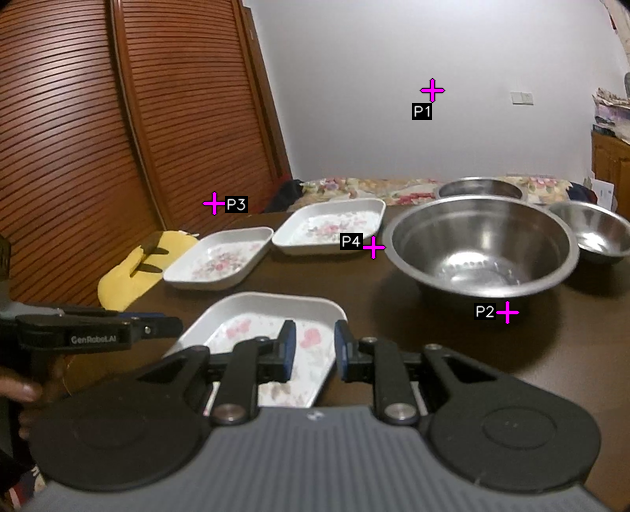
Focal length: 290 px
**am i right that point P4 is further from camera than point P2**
Yes

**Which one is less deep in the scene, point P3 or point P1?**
Point P3

